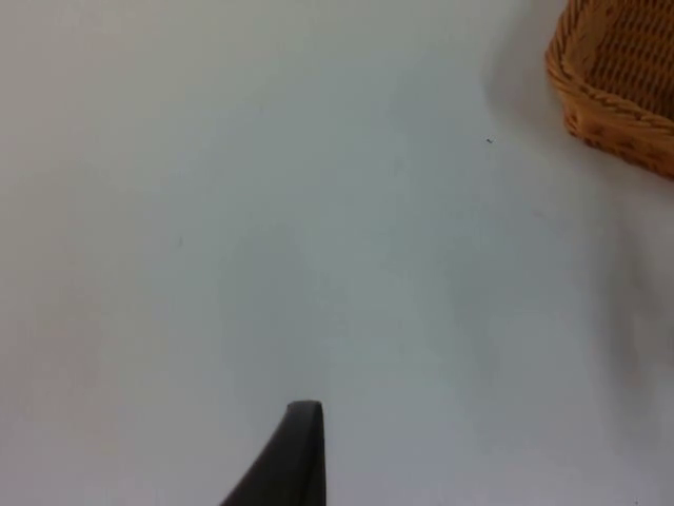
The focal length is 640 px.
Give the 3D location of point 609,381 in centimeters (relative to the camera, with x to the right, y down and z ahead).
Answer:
(15.8, 6.8, 38.4)

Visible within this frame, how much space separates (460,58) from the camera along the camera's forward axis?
0.462 m

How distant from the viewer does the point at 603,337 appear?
15.47 inches

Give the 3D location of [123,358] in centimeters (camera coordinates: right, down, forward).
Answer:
(-12.3, 5.3, 36.8)

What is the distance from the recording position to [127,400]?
0.360 m

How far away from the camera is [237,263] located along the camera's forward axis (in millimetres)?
394

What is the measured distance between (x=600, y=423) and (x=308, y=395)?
169mm

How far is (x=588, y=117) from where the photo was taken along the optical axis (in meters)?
0.389

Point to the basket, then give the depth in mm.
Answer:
(621, 79), 447 mm

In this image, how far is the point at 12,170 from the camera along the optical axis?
1.330 feet

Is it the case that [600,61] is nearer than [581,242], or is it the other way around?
[581,242]

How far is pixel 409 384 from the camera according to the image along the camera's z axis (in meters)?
0.374

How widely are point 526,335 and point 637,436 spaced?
0.270 ft

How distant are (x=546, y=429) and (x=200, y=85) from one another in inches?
12.15

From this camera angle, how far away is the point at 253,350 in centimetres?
37.5

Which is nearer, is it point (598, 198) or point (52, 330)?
point (52, 330)

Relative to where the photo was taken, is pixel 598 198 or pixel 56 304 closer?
pixel 56 304

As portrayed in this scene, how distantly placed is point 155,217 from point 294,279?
9.5 centimetres
